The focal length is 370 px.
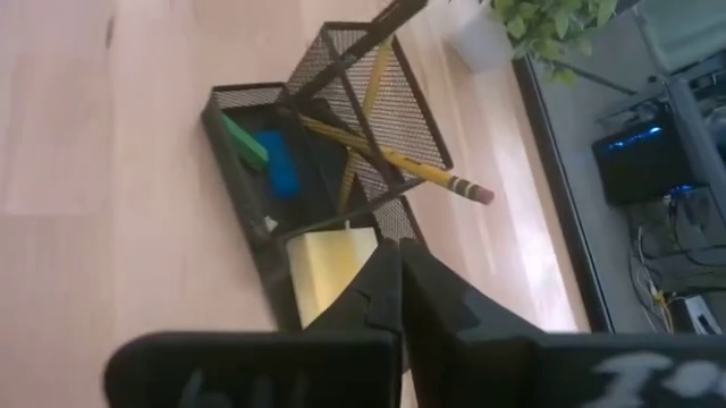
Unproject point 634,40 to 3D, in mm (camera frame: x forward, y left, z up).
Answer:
(3938, -2972, 1763)

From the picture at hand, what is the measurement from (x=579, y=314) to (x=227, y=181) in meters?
0.42

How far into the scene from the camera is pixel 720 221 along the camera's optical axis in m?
2.54

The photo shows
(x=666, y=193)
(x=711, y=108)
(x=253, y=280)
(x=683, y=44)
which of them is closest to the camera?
(x=253, y=280)

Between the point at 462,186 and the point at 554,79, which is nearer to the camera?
the point at 462,186

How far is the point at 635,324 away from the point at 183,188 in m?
2.97

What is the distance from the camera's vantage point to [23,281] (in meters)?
0.18

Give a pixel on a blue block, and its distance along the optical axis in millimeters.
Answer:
(278, 164), 264 millimeters

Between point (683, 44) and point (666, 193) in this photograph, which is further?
point (683, 44)

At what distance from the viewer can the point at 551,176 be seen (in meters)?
0.48

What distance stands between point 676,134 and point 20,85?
324.6 centimetres

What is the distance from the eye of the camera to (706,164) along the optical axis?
231.9cm

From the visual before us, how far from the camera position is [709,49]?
10.629ft

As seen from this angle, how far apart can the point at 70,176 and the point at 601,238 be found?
290.6 centimetres

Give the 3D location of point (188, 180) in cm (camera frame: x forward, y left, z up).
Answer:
(23.5, 11.0, 1.4)

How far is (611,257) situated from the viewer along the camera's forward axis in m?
2.47

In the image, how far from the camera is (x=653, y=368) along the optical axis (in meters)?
0.03

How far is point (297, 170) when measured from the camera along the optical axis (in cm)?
26.7
